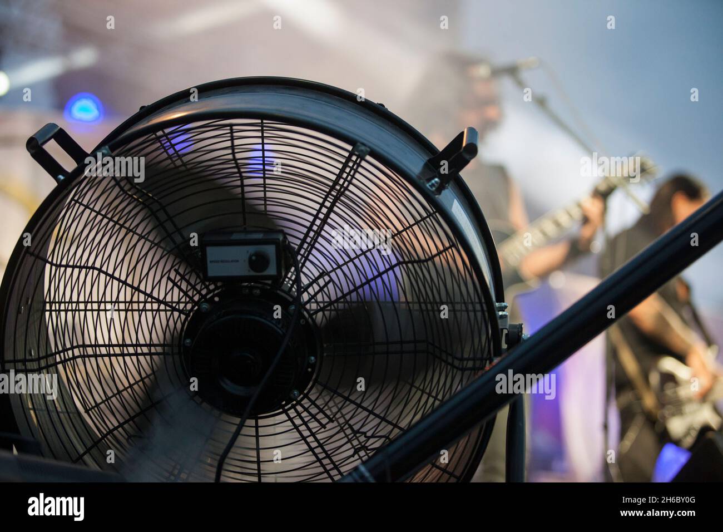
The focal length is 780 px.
1. i need the depth for the black power cable
[feet] Tell me briefly.
Roughly 3.8 feet.
2. How far off is the dark trousers at [638, 444] from whoever took this picture, in feet? Tell me briefly.
7.4 feet, roughly.
3. which of the guitar neck at [539, 234] and the fan motor housing does the camera see from farther away
Answer in a sentence.
I think the guitar neck.
